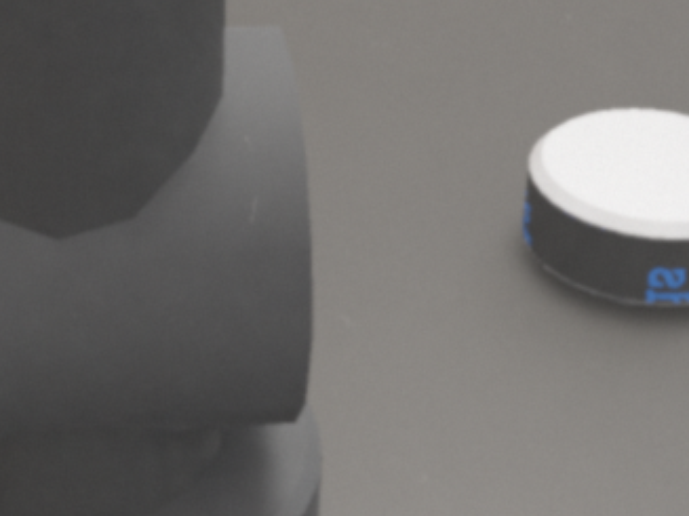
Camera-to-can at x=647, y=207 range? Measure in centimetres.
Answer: about 60.5 cm
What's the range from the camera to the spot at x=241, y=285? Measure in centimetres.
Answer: about 41.4 cm
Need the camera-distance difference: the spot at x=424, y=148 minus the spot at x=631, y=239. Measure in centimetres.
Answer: about 10.4 cm
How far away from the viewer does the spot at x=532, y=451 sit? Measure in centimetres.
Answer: about 55.0 cm
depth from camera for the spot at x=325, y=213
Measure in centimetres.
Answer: about 66.0 cm
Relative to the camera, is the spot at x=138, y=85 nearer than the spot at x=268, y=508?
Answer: yes
